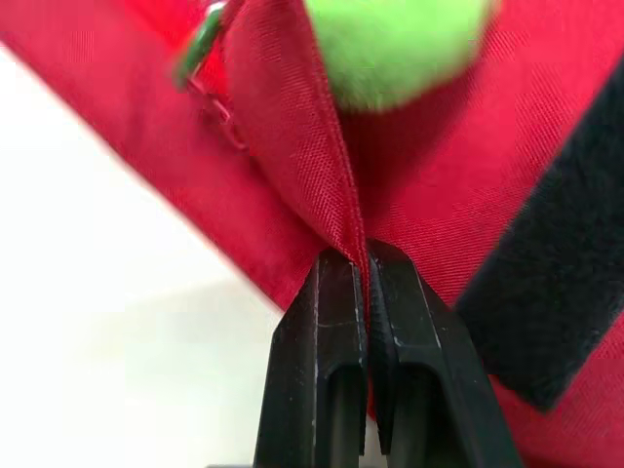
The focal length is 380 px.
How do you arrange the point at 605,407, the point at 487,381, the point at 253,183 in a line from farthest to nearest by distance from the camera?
1. the point at 253,183
2. the point at 605,407
3. the point at 487,381

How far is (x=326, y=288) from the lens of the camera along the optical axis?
0.227 feet

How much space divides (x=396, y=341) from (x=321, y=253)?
0.081ft

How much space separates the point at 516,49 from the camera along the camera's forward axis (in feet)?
0.32

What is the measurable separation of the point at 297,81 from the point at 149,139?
6.8cm

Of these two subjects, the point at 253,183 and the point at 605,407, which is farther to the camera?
the point at 253,183

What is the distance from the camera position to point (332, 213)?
0.254ft

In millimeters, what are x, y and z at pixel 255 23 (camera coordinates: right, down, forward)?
(-11, -40, 73)

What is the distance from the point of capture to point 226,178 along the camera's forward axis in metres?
0.11

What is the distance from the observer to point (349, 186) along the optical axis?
74 millimetres

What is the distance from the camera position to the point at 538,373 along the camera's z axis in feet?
0.27

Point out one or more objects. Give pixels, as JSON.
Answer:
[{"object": "green ring", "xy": [390, 43]}]

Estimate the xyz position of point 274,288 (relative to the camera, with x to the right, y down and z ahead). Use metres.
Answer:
(-0.011, 0.015, 0.105)

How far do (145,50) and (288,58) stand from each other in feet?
0.26

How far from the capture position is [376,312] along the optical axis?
0.07 m

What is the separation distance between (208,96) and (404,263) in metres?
0.08

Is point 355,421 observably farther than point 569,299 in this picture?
No

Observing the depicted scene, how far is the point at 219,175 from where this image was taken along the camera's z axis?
0.371 ft
